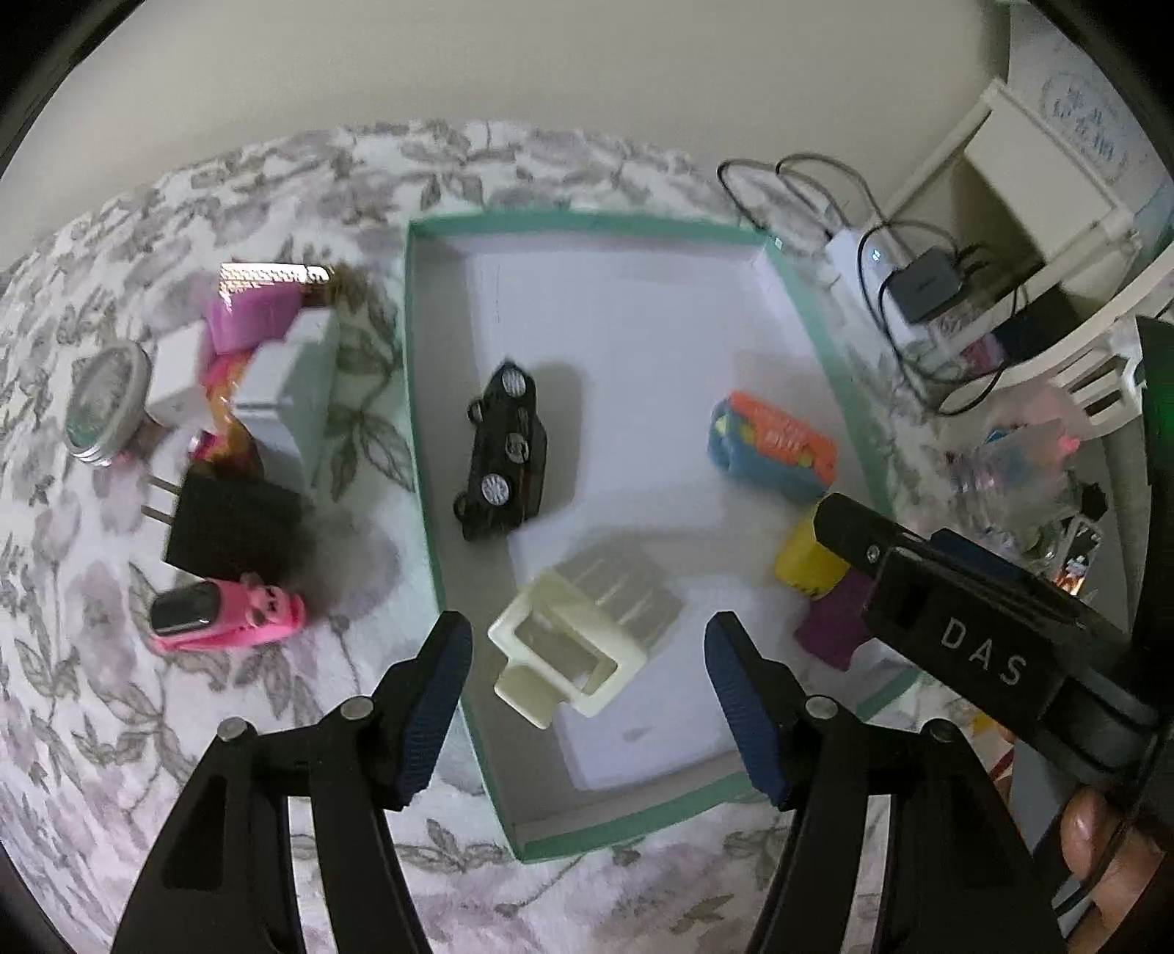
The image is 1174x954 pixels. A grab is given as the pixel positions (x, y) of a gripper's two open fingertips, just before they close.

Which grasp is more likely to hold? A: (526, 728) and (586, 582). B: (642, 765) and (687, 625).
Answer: A

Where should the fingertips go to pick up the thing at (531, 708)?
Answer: [[479, 594], [617, 709]]

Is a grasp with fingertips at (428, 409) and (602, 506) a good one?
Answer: No

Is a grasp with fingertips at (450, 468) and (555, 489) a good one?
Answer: Yes

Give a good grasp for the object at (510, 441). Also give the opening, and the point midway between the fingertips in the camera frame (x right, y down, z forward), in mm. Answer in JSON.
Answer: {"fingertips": [[487, 371], [543, 555]], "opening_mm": 86, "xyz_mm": [-30, -20, 187]}

